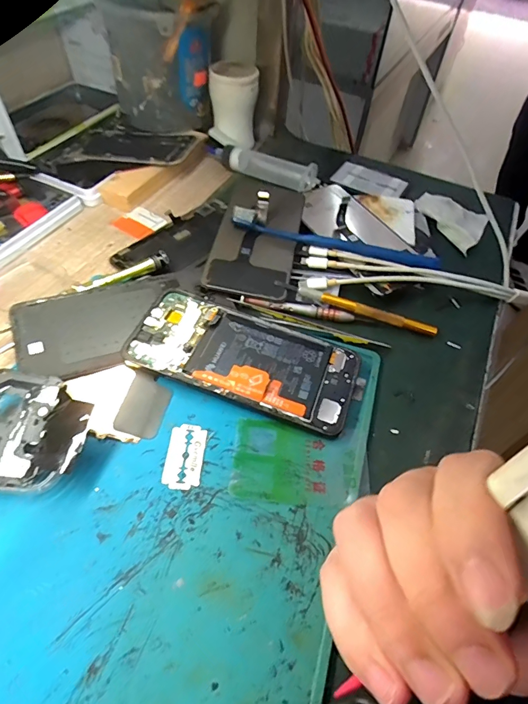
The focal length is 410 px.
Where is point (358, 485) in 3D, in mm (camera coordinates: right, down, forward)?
(58, 83, 252)

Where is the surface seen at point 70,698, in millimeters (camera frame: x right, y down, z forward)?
(-88, 158, 186)

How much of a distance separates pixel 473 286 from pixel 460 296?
13mm

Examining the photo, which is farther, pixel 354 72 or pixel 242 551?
pixel 354 72

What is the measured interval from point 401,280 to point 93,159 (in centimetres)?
35.9

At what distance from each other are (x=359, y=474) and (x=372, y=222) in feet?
0.865

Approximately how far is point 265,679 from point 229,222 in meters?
0.333

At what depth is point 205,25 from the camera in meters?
0.432

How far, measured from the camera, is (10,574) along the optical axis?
0.215 m

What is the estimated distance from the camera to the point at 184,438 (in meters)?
0.267

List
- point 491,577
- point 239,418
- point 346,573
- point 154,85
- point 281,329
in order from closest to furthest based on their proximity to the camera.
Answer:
point 491,577, point 346,573, point 239,418, point 281,329, point 154,85

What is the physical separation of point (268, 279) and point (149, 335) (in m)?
0.111

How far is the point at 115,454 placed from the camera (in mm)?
257

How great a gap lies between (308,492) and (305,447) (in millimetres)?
29

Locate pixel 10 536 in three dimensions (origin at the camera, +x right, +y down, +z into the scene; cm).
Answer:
(-14.0, 10.2, 22.6)

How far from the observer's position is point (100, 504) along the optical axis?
0.239 m

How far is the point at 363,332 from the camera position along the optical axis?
12.86 inches

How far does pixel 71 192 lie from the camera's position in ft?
1.341

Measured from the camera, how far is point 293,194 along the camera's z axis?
1.401ft

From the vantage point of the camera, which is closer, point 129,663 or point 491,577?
point 491,577

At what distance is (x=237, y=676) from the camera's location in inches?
7.67

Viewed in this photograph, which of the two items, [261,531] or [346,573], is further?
[261,531]

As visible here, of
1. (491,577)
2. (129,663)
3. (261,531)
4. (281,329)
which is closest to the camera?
(491,577)
